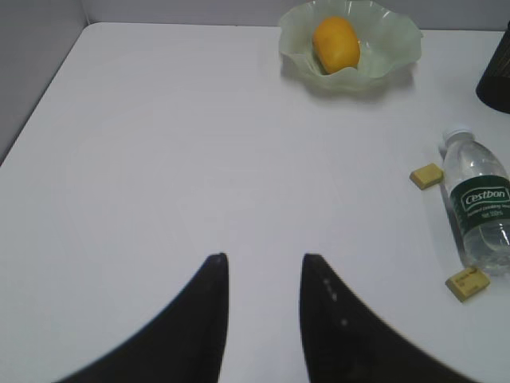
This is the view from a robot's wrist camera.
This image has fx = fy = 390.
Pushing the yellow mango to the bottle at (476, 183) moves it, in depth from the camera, closer
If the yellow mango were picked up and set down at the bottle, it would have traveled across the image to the right.
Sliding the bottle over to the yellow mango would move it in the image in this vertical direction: up.
